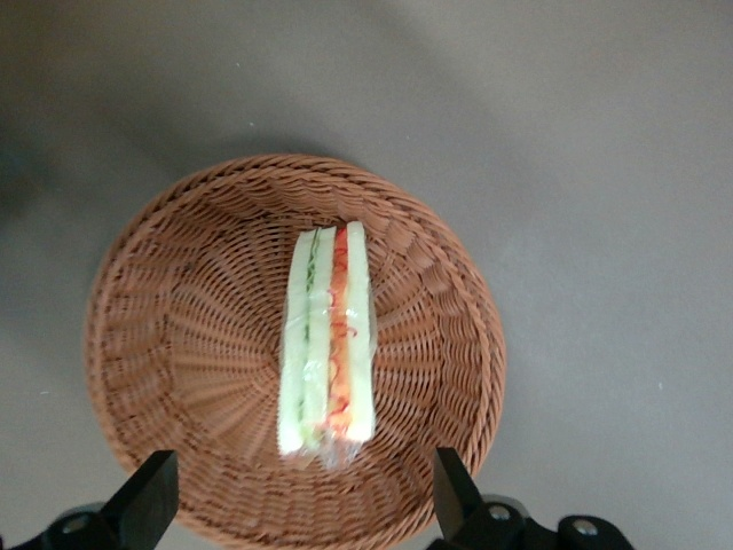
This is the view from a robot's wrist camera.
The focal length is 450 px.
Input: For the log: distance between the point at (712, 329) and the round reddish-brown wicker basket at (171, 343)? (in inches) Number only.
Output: 16.0
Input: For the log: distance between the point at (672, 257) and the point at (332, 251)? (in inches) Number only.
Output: 9.9
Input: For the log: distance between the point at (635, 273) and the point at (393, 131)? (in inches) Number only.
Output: 8.2
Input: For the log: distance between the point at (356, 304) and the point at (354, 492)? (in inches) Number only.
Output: 6.8
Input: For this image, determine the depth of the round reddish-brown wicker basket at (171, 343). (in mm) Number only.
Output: 333
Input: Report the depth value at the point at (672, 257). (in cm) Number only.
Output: 32.6
